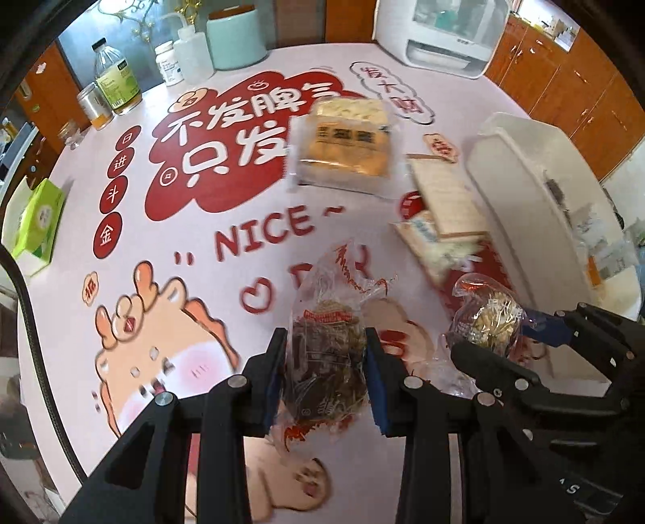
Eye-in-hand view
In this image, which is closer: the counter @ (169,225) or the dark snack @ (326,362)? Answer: The dark snack is the nearer one.
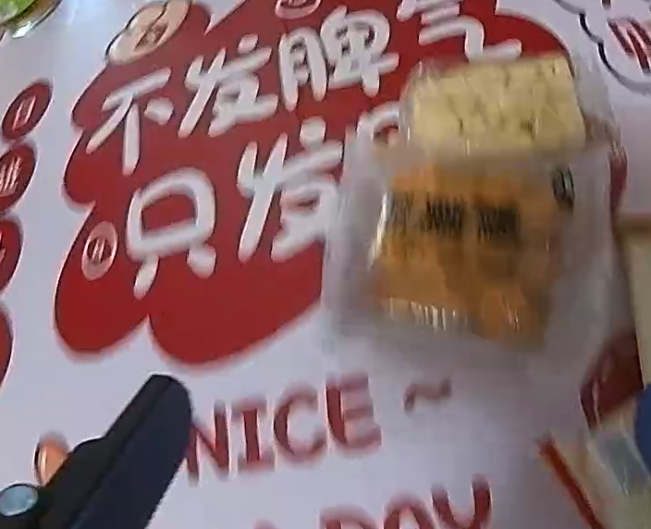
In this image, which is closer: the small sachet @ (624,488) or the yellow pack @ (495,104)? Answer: The small sachet is the nearer one.
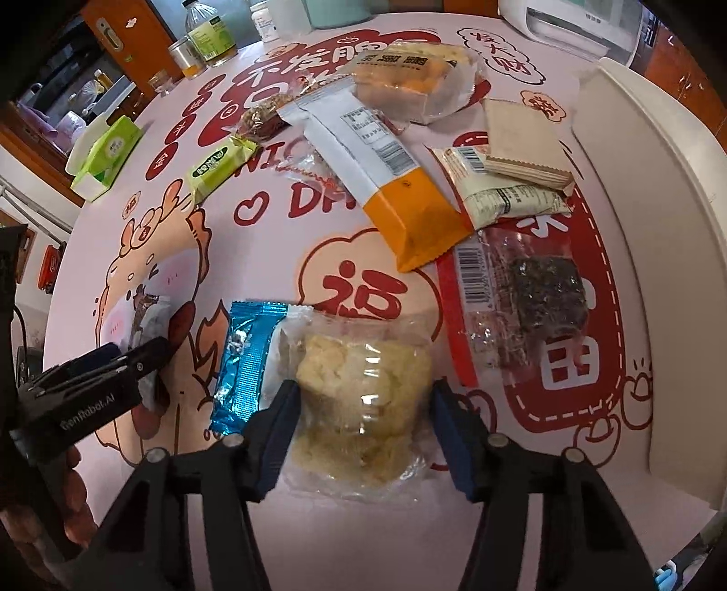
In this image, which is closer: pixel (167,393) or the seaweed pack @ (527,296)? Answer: The seaweed pack @ (527,296) is the nearer one.
